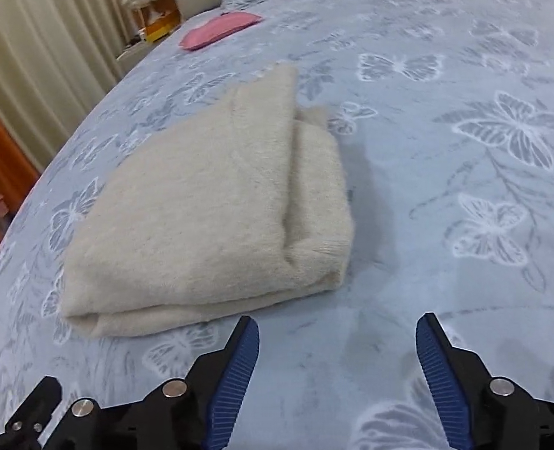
Please tell me the depth of the surface at <240, 70> as seen from the camera.
A) 60 cm B) 42 cm
-> A
Depth of the surface at <512, 32> from the viewer?
A) 43 cm B) 89 cm
-> A
distance the surface at <512, 32> and the surface at <533, 212>
A) 26 cm B) 8 cm C) 14 cm D) 48 cm
-> D
Quick one: depth of the surface at <250, 180>?
A) 23 cm B) 36 cm
-> A
Please give distance of the surface at <201, 337> from the surface at <240, 70>.
A) 12 cm B) 52 cm C) 108 cm D) 25 cm
-> B
Which of the surface at <386, 93> and the surface at <533, 212> is at the greater distance from the camera?
A) the surface at <533, 212> B) the surface at <386, 93>
-> B
What's the distance from my viewpoint to the surface at <201, 337>?
A) 24 cm B) 12 cm
-> A
What is the depth value of the surface at <188, 255>?
A) 13 cm B) 21 cm
-> B
